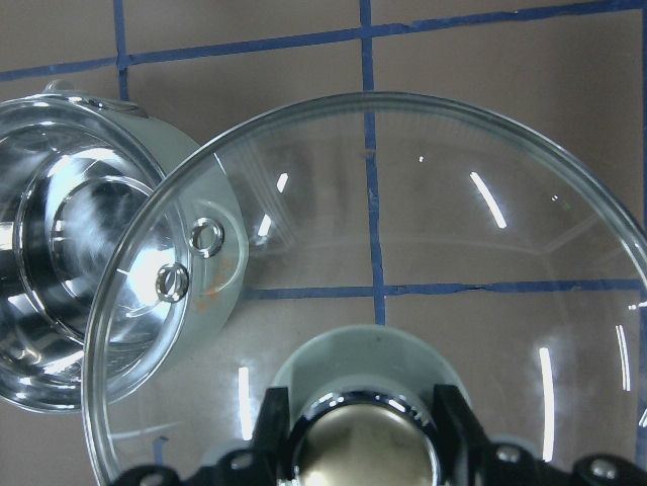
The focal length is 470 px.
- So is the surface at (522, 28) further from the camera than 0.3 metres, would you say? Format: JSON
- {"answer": true}
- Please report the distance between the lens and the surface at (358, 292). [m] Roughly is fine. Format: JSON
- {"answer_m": 0.45}
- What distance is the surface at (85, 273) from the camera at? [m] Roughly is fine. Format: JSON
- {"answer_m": 0.45}
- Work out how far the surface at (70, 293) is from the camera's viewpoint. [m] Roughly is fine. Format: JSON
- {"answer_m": 0.45}
